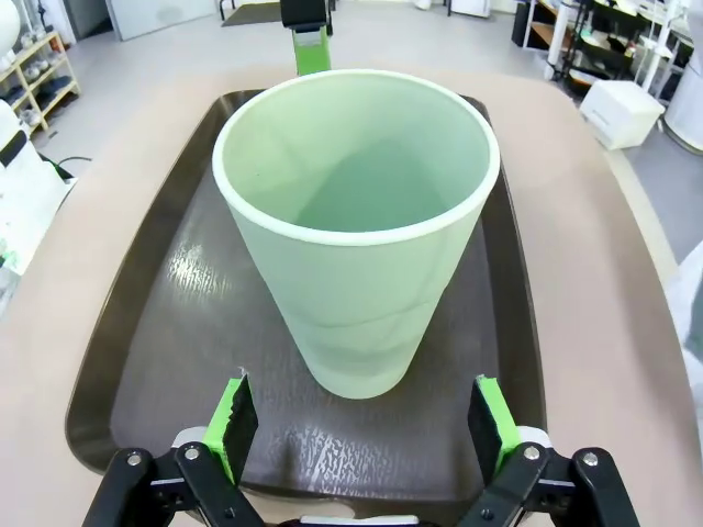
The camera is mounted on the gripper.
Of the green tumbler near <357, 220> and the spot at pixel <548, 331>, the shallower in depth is the green tumbler near <357, 220>.
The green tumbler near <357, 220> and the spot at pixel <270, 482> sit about 15.1 centimetres from each other.
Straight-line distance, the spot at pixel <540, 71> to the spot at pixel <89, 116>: 309.8 centimetres.
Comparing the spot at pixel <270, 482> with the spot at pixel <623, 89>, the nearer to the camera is the spot at pixel <270, 482>.
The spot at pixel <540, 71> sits 229.6 centimetres from the camera.
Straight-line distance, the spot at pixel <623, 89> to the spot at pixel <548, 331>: 216.1 centimetres.
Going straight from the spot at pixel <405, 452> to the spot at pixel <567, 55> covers 268.3 centimetres.
